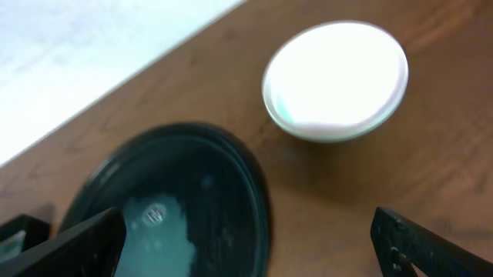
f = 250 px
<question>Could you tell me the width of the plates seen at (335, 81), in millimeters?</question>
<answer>About 185 millimeters across.</answer>
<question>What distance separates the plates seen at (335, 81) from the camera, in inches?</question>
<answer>Estimated at 13.8 inches.</answer>
